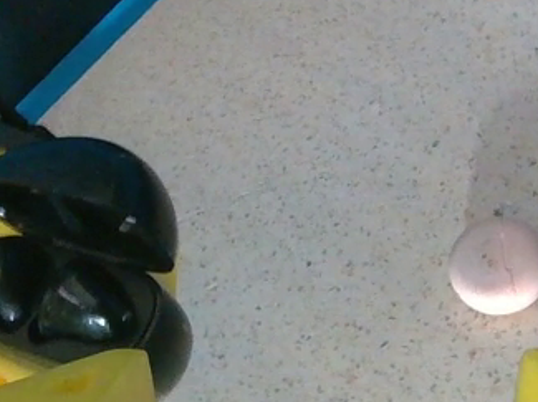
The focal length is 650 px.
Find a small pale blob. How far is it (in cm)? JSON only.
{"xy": [499, 258], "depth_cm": 31.0}
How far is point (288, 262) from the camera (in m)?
0.397
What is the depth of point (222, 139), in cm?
49.4
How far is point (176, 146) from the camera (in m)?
0.517
